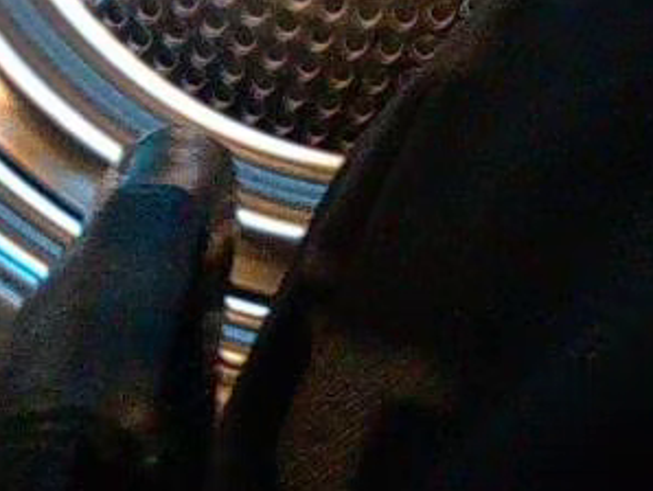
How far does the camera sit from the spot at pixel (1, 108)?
356 millimetres
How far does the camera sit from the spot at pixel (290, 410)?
99 millimetres
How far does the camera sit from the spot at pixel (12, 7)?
349 millimetres
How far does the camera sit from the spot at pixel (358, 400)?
93 millimetres
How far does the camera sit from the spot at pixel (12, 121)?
358 millimetres
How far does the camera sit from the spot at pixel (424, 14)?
347 millimetres
